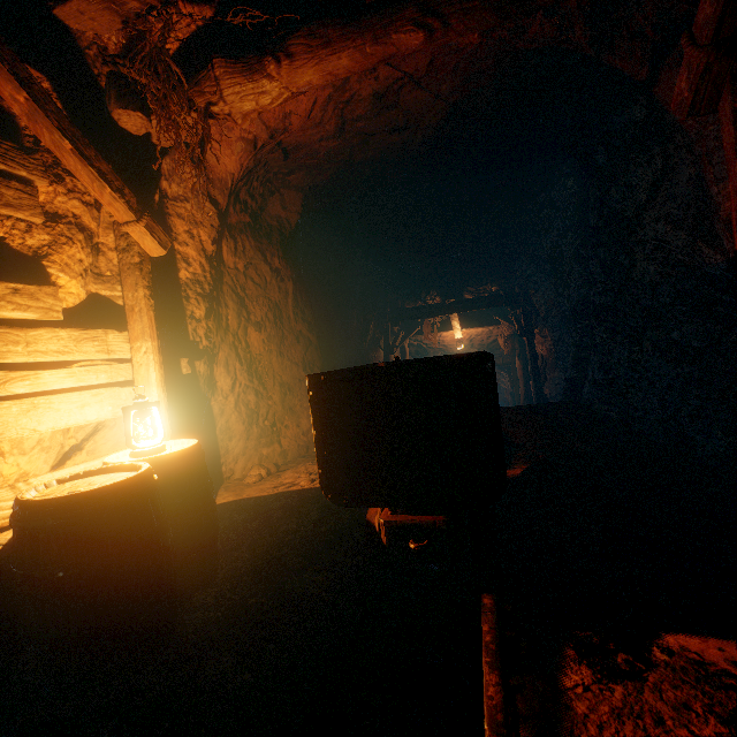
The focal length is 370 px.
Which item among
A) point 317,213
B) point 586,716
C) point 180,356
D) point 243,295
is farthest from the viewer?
point 317,213

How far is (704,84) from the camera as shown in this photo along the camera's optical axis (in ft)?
6.22

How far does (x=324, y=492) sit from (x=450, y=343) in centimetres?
1425

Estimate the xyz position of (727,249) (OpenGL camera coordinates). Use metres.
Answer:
(2.95, 0.98, -3.03)

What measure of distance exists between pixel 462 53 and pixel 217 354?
4302 millimetres

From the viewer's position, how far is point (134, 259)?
3084 mm

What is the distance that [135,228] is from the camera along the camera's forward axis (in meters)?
2.96

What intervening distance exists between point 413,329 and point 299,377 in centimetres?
771

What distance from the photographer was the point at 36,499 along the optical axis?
1787mm

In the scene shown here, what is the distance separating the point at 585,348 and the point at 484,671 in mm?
5921

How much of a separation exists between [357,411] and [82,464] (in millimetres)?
2258

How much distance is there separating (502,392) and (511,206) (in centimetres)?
1517

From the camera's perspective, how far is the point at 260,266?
5.79 meters

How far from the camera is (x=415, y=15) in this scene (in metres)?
2.40

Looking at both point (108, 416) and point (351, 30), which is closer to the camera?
point (351, 30)

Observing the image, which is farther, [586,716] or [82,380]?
[82,380]

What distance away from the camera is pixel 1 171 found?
249 centimetres

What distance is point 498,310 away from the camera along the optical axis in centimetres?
1305

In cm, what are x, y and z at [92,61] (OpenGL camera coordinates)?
(-205, 228, -274)

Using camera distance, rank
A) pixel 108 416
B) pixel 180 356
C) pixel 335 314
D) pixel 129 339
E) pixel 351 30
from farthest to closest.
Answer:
pixel 335 314 → pixel 180 356 → pixel 129 339 → pixel 108 416 → pixel 351 30

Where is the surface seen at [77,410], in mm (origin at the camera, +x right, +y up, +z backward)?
(-2193, -317, -2779)

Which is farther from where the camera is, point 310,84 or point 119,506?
point 310,84

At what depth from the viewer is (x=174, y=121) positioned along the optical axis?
265 centimetres
